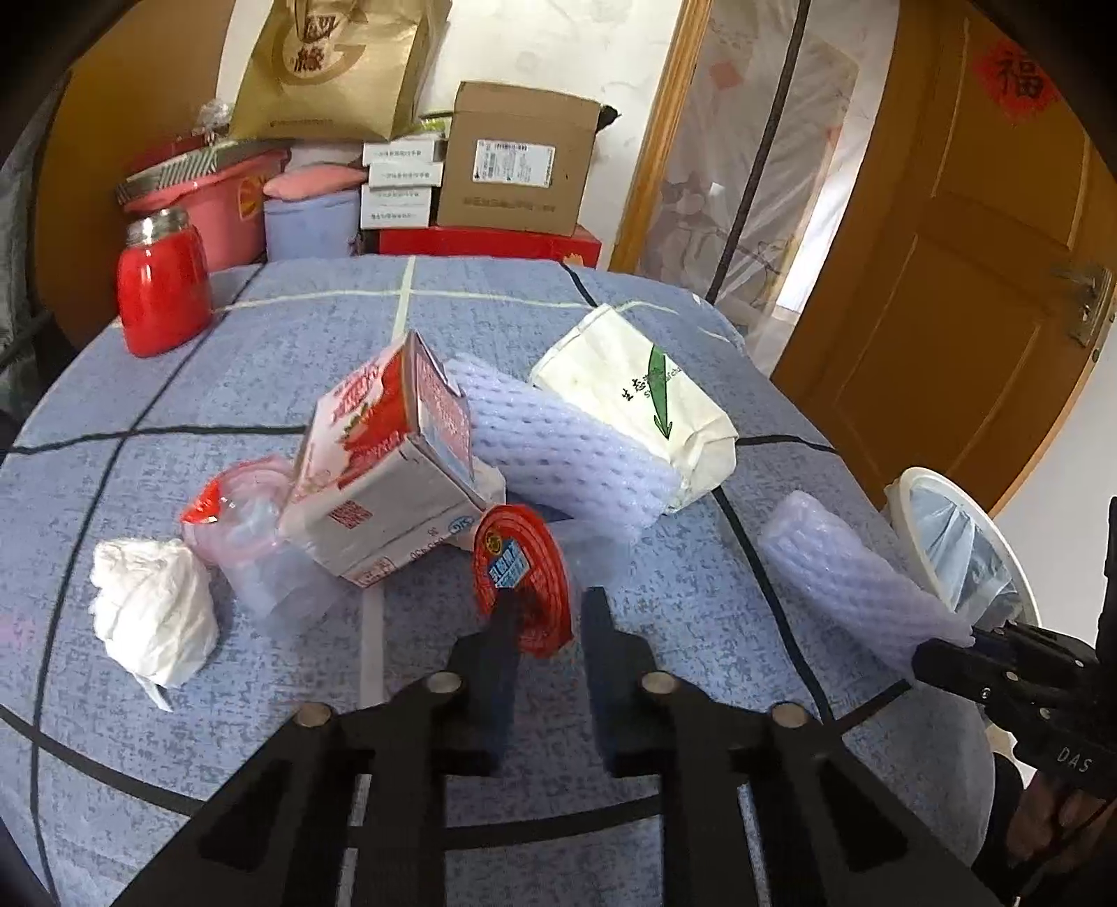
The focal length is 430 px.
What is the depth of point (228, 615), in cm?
10.8
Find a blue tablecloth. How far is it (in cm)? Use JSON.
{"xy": [698, 628], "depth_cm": 14.5}
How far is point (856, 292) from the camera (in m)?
0.989
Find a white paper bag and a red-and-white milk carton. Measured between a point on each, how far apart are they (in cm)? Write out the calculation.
White paper bag: pixel (635, 398), depth ≈ 17.1 cm
Red-and-white milk carton: pixel (384, 474), depth ≈ 9.6 cm
Offset across the image ≈ 8.1 cm
Depth offset = 17.1 - 9.6 = 7.5 cm
Distance = √(offset across the image² + depth offset²) = √(8.1² + 7.5²) = 11.0 cm
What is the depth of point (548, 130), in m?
0.508
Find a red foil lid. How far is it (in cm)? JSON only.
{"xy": [523, 565], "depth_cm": 11.4}
